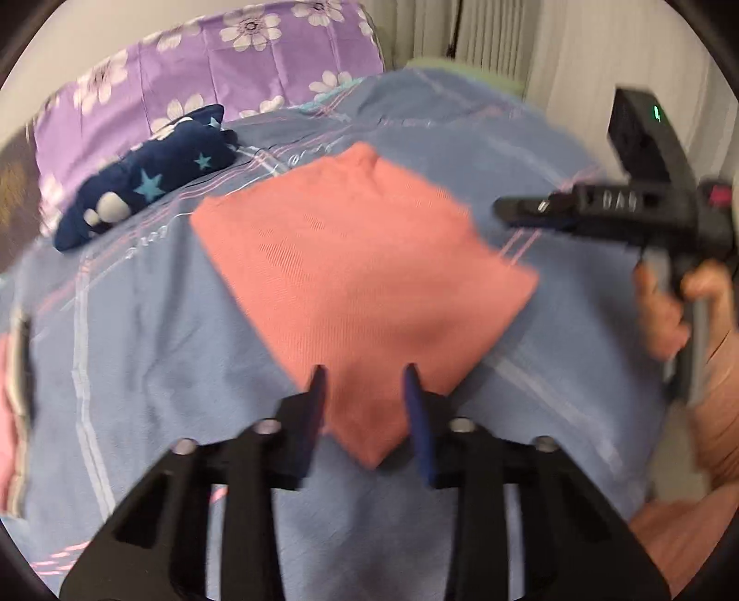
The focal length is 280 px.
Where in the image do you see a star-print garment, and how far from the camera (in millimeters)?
(148, 185), 306 millimeters

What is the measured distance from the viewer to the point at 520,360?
0.179 meters

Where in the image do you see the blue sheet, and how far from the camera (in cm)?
[153,341], 18.3 cm

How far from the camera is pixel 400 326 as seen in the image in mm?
159

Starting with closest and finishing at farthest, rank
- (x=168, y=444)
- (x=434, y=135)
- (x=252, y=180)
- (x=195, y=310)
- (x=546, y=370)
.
(x=168, y=444)
(x=546, y=370)
(x=195, y=310)
(x=252, y=180)
(x=434, y=135)

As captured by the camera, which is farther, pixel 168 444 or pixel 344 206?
pixel 344 206

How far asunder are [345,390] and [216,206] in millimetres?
220

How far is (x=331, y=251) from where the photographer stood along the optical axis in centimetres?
19.3

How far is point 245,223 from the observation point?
21.9 cm

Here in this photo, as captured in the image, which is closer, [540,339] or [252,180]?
[540,339]

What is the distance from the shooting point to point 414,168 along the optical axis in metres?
0.317

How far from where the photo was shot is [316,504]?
0.124 m

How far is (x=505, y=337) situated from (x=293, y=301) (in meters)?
0.151

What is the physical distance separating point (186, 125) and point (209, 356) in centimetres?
38.7

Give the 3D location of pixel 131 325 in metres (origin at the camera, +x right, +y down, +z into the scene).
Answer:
(-0.211, 0.022, 0.192)

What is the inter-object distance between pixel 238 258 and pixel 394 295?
0.123 m

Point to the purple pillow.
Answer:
[208, 69]

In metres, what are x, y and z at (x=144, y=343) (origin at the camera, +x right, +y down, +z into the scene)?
(-0.183, 0.035, 0.181)

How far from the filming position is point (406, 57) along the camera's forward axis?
105.1cm

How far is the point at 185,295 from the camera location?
0.698ft
